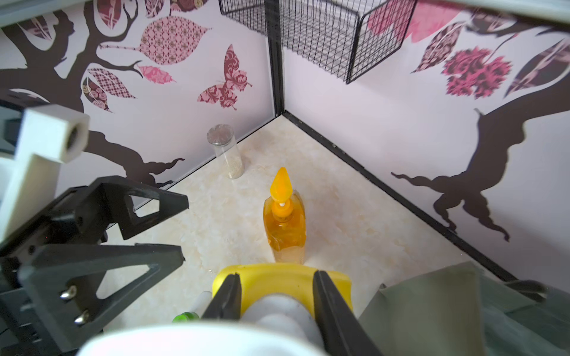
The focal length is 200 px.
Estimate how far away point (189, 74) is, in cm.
51.9
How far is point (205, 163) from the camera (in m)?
0.723
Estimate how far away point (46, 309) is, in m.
0.118
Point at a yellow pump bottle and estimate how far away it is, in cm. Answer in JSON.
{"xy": [283, 209], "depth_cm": 30.4}
